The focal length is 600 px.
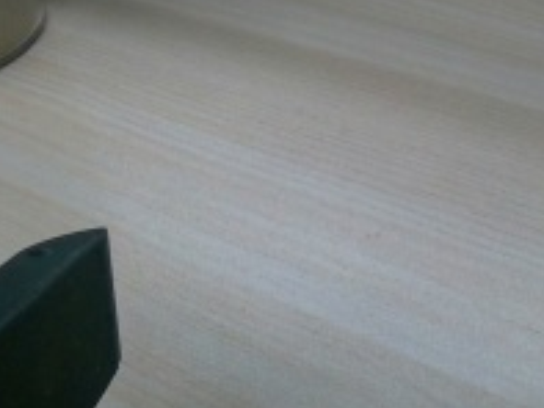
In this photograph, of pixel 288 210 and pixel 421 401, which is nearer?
pixel 421 401

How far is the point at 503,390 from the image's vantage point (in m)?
0.141

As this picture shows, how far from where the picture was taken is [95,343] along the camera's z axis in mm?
88

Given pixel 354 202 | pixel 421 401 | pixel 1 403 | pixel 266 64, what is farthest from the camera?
pixel 266 64

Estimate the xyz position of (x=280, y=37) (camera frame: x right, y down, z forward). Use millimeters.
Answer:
(4, -71, 256)

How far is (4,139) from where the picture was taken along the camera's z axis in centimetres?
23.5

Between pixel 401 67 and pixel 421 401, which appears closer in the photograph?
pixel 421 401

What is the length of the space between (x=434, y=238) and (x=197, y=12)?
164 mm

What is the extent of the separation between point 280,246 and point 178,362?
0.147 ft

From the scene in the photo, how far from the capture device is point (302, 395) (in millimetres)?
149

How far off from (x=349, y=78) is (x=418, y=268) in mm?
93

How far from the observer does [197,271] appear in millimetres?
180

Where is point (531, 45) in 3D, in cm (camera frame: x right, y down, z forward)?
(10.4, -6.4, 23.0)

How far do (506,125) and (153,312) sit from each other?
132mm

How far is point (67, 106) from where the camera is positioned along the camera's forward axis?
244 millimetres

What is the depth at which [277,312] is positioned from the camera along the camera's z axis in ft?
0.546

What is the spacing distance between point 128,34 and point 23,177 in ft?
0.287

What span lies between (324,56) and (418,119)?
0.053 meters

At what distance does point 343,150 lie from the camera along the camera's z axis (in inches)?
8.10

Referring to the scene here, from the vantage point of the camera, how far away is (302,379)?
152 mm

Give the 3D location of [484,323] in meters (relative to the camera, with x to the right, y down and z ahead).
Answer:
(0.057, 0.032, 0.154)

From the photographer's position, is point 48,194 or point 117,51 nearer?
point 48,194

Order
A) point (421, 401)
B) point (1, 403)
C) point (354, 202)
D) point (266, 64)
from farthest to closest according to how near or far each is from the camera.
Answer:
1. point (266, 64)
2. point (354, 202)
3. point (421, 401)
4. point (1, 403)
